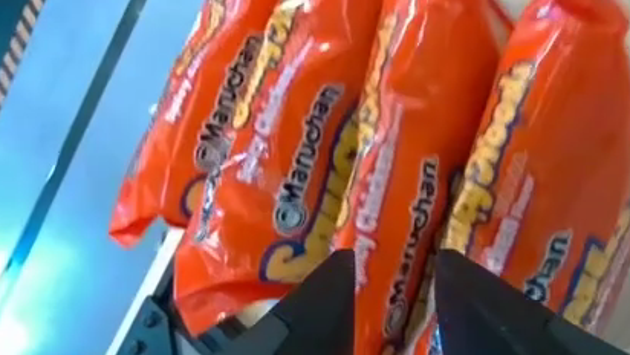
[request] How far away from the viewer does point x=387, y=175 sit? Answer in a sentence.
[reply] From where the picture was taken, point x=387, y=175 is about 0.122m away.
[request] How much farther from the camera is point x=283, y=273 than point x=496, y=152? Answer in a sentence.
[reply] Depth-wise, point x=283, y=273 exceeds point x=496, y=152 by 0.034m.
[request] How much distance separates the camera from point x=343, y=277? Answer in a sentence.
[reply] The distance between the lens and point x=343, y=277 is 0.088m.
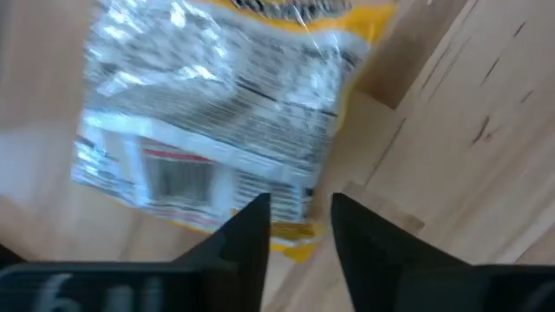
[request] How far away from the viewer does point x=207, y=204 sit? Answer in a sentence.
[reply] From where the picture was taken, point x=207, y=204 is about 0.118m away.
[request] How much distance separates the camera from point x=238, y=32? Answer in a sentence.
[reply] The distance between the lens and point x=238, y=32 is 0.096m.
